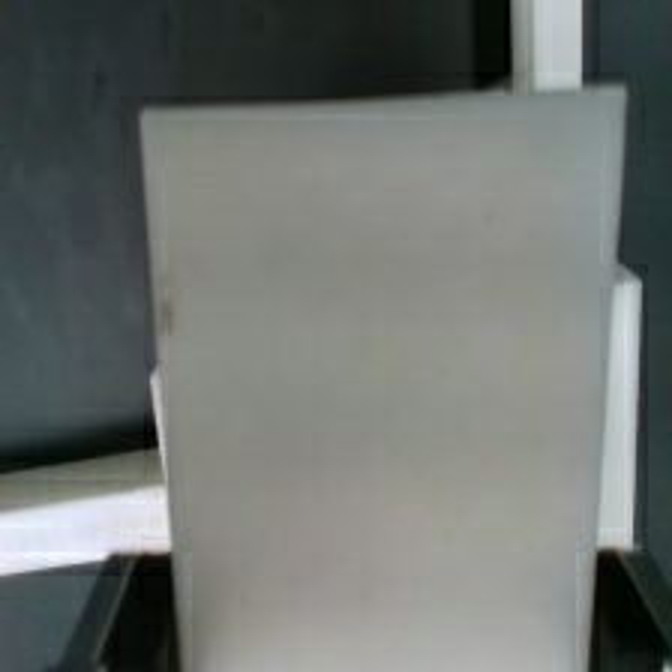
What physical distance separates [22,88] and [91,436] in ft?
0.357

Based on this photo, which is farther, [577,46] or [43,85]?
[43,85]

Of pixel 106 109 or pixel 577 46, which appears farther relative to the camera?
pixel 106 109

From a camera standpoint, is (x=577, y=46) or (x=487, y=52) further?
(x=487, y=52)

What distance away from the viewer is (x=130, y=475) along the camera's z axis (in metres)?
0.250

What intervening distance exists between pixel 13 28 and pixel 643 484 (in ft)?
1.185

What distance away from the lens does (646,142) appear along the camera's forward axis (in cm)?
23.9

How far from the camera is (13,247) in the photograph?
0.831 feet

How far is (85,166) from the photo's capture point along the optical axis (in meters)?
0.246

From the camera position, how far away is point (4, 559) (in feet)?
0.841

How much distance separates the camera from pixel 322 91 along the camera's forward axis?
0.779ft

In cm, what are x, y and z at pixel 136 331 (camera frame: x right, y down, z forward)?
(-11.1, 0.0, 25.9)

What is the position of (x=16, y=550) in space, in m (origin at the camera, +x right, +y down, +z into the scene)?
(-0.173, 0.066, 0.253)

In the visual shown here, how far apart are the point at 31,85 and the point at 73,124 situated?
2.3 cm

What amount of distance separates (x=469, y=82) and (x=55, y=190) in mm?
215

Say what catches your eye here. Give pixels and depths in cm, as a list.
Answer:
- thin white strip (556, 37): 20.3 cm
- dark table (76, 271): 25.5 cm
- white bar (61, 526): 24.5 cm

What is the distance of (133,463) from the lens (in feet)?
0.844

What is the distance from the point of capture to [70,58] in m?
0.237
